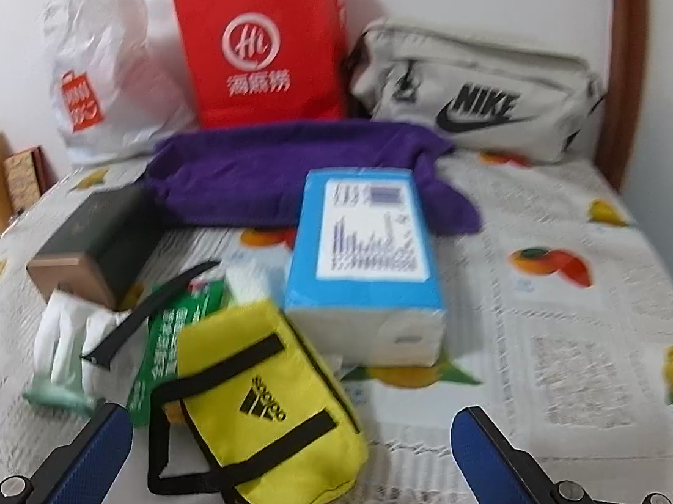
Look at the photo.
Starting above the blue tissue pack, does the gripper need to move right in the image to reach the green packet seen at (200, 301)?
Answer:
no
Pushing the green packet seen at (200, 301) from its left side in the image, would it travel toward the edge or the middle of the photo?
Answer:
the middle
Is the claim 'the purple towel seen at (211, 177) is not on the left side of the photo' correct?
Answer:
no
